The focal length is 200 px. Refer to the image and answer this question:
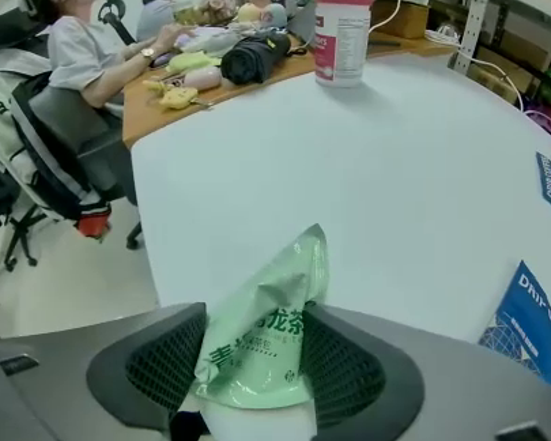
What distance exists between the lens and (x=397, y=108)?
0.645 ft

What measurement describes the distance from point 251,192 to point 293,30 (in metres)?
0.511

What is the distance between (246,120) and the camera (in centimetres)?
20.0

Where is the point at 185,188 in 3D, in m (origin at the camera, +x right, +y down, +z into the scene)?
(-0.074, -0.026, 0.157)

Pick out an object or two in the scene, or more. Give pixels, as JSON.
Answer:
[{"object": "pale green packet", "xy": [274, 309]}]

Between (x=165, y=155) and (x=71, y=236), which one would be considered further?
(x=71, y=236)

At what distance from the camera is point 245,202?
5.80 inches

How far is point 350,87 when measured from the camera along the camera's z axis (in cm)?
21.8

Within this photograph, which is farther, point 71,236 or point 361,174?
point 71,236

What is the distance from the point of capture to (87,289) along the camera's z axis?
0.821m

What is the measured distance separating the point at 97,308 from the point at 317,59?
1.264 m

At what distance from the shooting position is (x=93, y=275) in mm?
864

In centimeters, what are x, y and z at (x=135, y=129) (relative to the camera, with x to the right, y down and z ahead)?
(-17.3, -11.2, 20.6)

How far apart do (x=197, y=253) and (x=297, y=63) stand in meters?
0.302

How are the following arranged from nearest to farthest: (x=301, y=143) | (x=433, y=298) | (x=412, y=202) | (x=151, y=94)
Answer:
(x=433, y=298)
(x=412, y=202)
(x=301, y=143)
(x=151, y=94)

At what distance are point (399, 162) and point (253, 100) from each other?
0.565ft

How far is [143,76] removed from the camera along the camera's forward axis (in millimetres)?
346

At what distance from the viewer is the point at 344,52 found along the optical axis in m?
0.174
